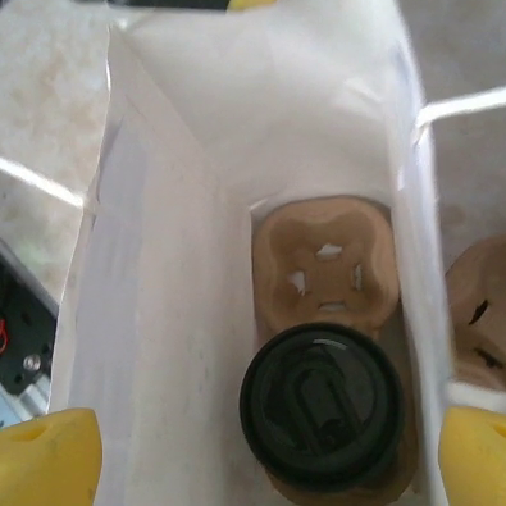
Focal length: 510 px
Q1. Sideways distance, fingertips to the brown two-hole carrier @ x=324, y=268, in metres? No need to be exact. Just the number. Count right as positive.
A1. 0.04

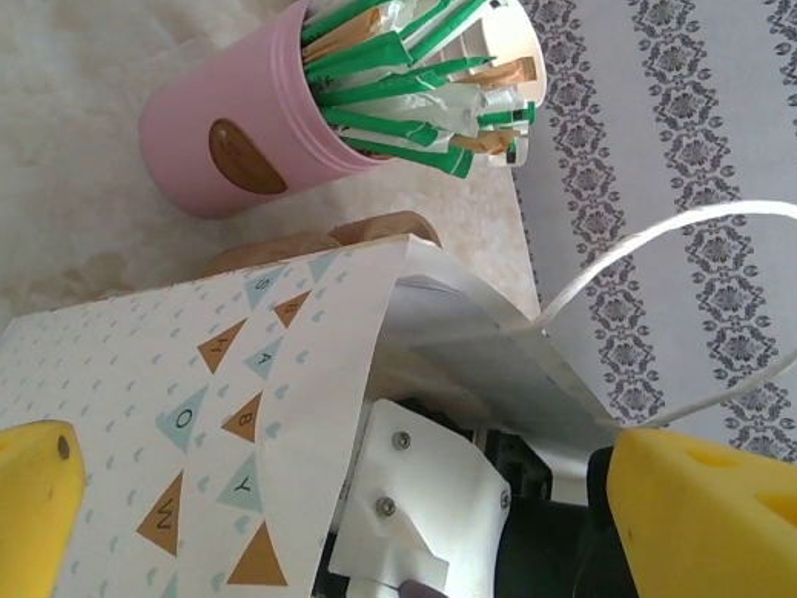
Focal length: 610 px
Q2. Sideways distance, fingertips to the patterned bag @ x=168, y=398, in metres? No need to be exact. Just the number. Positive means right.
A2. -0.05

